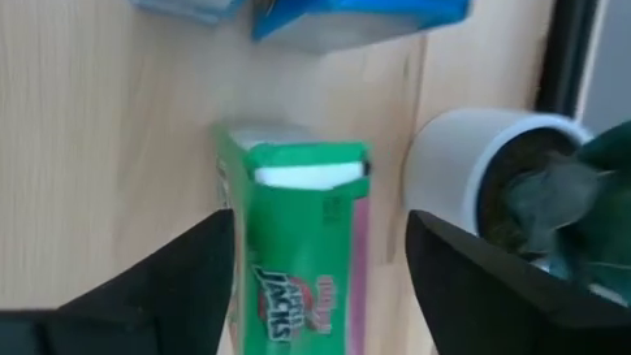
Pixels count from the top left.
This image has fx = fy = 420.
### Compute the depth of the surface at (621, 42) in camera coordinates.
Its depth is about 33.7 cm.

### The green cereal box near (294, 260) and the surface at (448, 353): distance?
approx 3.8 cm

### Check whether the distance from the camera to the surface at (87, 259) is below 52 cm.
yes

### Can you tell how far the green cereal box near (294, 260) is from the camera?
10.4 cm.

